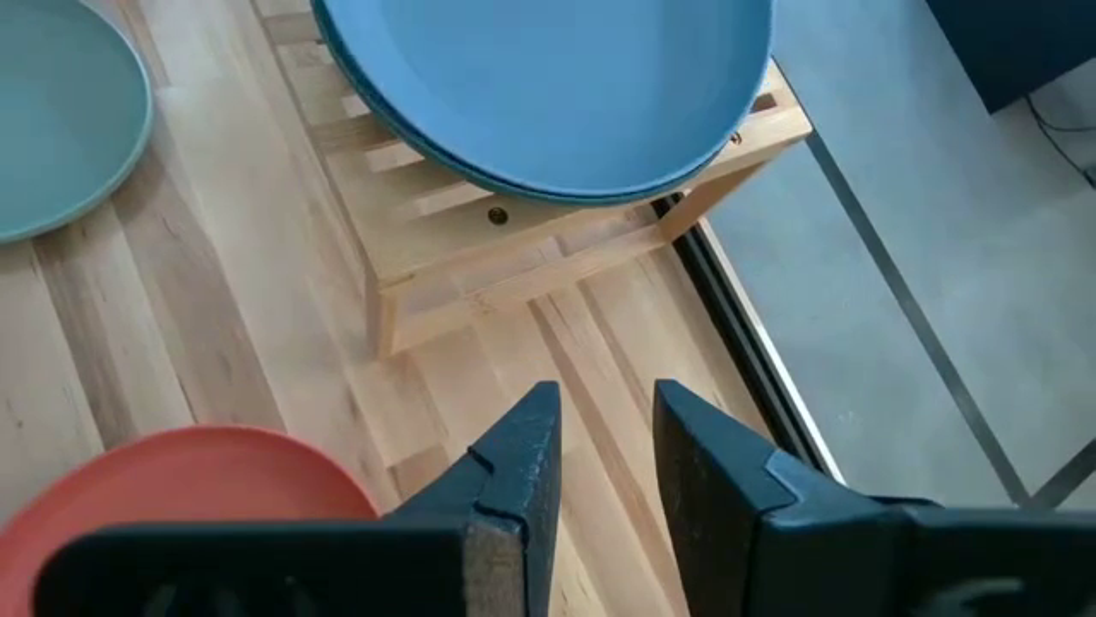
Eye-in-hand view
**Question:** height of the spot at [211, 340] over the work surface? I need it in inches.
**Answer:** 0.0 inches.

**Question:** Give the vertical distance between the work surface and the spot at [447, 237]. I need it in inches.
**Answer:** 6.6 inches.

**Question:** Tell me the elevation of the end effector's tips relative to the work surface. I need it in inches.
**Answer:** 11.0 inches.

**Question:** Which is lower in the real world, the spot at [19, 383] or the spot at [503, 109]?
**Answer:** The spot at [19, 383].

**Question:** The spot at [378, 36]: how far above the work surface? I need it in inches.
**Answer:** 7.6 inches.

